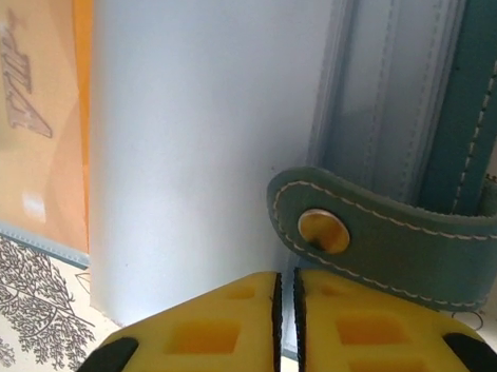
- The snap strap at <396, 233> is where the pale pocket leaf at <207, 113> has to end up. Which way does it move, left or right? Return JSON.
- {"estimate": "right"}
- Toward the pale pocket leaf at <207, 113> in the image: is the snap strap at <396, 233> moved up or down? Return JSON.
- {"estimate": "up"}
